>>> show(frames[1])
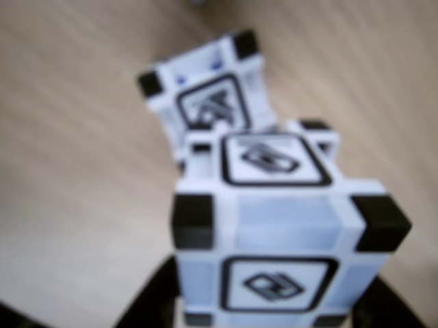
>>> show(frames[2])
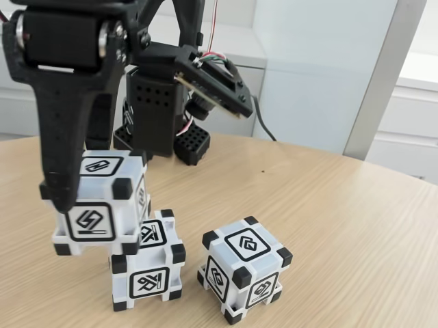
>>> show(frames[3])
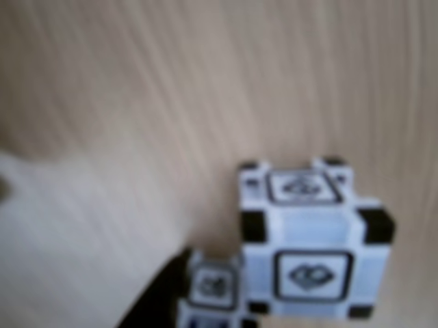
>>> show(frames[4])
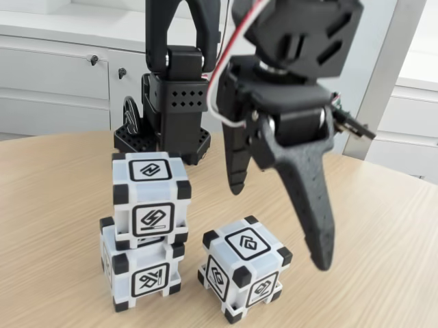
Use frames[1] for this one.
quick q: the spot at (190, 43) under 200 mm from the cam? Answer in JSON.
{"value": true}
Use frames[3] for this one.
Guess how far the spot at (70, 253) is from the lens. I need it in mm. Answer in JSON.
{"value_mm": 164}
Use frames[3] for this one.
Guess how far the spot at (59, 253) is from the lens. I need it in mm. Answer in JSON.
{"value_mm": 163}
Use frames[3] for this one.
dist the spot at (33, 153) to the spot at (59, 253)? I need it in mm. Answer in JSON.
{"value_mm": 106}
